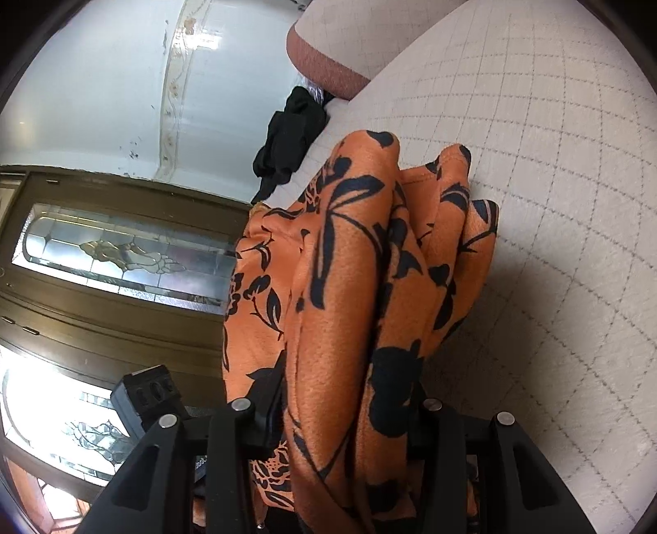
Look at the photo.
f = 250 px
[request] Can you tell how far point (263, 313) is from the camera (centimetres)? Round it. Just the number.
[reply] 17
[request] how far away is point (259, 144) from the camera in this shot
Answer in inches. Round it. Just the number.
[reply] 35
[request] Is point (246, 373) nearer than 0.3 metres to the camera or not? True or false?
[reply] True.
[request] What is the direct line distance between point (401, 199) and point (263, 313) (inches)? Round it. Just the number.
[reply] 5
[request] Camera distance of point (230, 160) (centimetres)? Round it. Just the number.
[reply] 98
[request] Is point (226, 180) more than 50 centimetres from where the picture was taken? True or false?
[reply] True.
